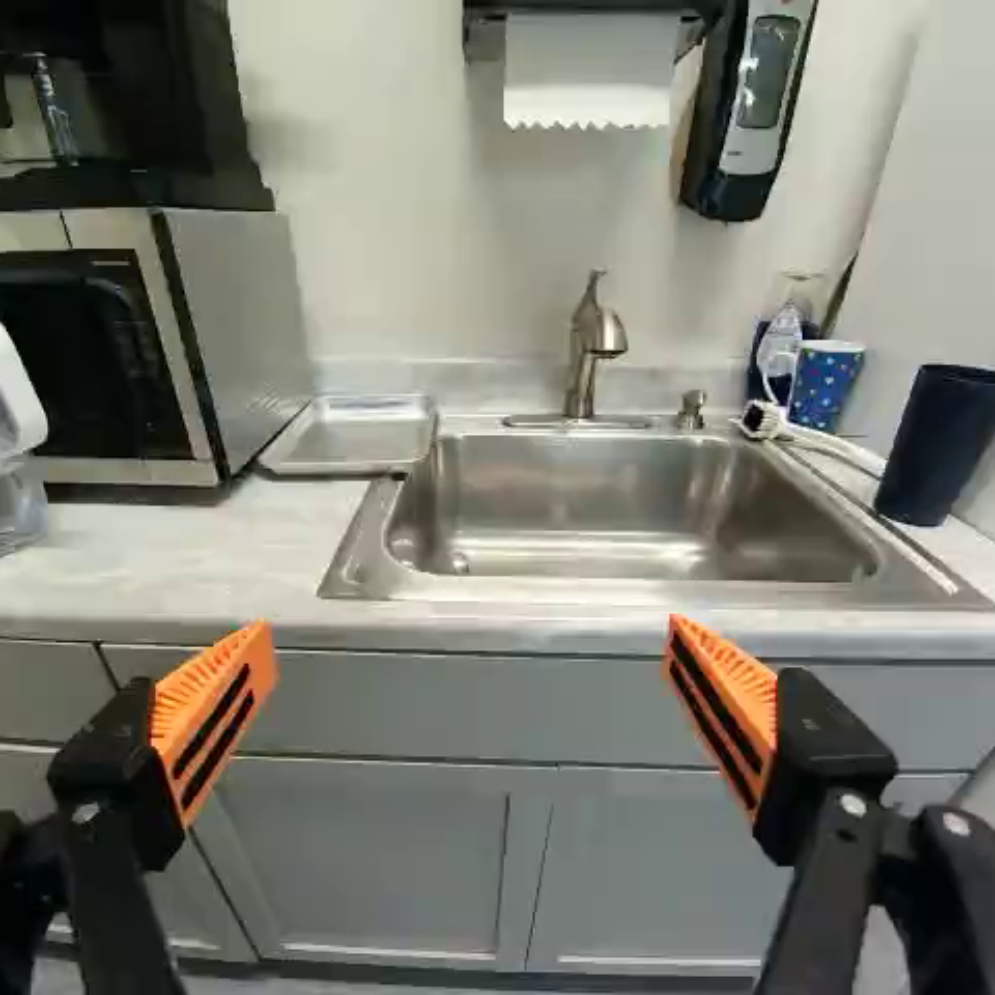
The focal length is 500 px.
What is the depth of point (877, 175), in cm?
75.8
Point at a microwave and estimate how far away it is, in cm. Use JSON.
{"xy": [152, 322], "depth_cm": 51.3}
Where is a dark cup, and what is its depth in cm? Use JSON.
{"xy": [958, 405], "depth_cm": 49.6}
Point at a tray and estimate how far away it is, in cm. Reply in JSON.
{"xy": [359, 434], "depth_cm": 82.7}
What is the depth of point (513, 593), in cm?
47.2
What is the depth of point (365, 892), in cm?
69.0
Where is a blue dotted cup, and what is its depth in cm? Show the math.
Location: (830, 363)
Opposite edges: (810, 427), (836, 340)
Size in the image = sqrt((836 - 810)^2 + (427 - 340)^2) = 91 px
Physical size: about 13.3 cm
Depth = focal length * physical size / size in the image = 500 * 13.3 / 91 = 73.1 cm
